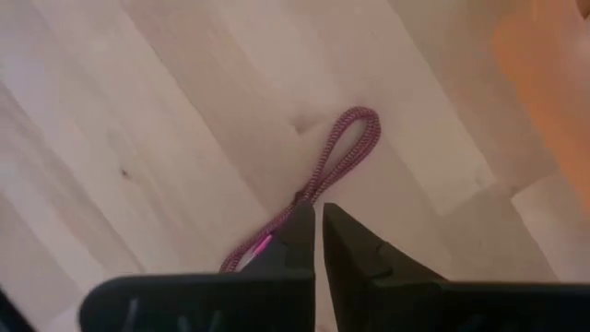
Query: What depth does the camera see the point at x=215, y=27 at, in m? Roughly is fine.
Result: approximately 0.19 meters
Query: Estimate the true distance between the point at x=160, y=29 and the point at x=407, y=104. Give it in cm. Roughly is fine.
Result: approximately 17 centimeters
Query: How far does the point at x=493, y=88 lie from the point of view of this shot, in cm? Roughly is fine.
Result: approximately 19 centimeters
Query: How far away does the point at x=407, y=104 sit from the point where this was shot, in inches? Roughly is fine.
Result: approximately 8 inches
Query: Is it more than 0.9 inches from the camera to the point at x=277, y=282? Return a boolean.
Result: true
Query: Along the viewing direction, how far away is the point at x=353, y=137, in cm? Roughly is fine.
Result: approximately 20 centimeters
